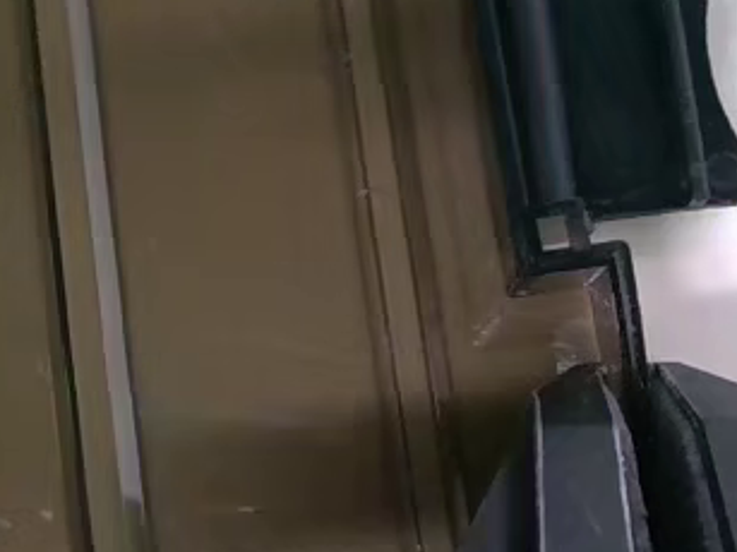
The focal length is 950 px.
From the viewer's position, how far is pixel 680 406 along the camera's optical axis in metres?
0.082

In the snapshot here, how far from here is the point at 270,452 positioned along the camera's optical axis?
0.322ft

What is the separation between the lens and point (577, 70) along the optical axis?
103 millimetres

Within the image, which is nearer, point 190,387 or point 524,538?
point 524,538

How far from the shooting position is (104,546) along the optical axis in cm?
9.6

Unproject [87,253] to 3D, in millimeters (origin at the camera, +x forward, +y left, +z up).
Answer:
(104, 29, 2)

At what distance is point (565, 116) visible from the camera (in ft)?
0.330

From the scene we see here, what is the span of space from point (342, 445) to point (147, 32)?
5.1 cm

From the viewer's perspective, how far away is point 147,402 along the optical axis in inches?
3.93

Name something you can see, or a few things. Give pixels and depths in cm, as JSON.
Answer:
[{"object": "latch", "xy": [613, 63], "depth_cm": 10.3}]

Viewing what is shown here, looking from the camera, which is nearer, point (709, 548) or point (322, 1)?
point (709, 548)

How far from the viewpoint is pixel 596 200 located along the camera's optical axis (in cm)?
10.1

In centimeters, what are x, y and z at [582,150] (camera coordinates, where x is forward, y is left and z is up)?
(10.2, -2.3, 1.4)

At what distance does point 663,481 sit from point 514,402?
0.022m

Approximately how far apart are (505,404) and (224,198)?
3.7cm

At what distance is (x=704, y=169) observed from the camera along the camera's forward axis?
100 mm
